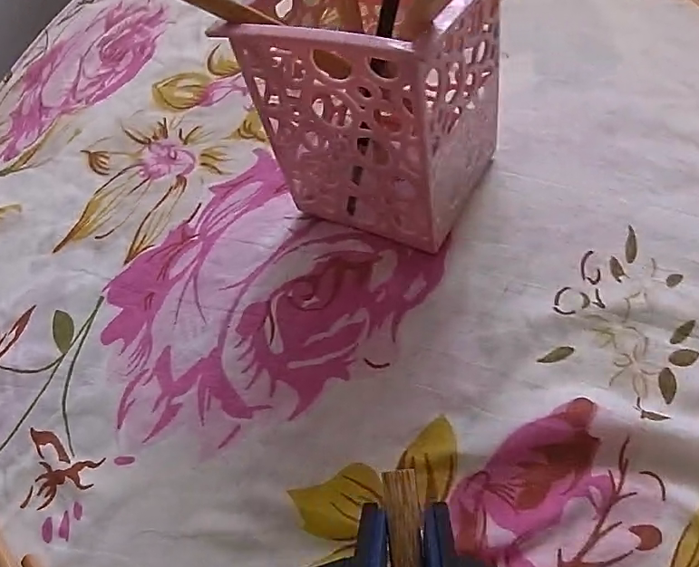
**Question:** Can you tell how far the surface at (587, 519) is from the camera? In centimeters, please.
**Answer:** about 15.4 centimeters

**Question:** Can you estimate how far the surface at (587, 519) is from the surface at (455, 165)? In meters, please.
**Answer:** about 0.132 meters

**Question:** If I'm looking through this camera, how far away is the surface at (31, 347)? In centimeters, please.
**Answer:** about 23.8 centimeters

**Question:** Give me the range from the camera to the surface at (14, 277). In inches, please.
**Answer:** about 10.5 inches

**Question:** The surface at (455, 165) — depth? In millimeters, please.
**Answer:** about 201 millimeters

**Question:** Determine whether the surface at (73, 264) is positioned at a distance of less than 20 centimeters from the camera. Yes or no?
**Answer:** no

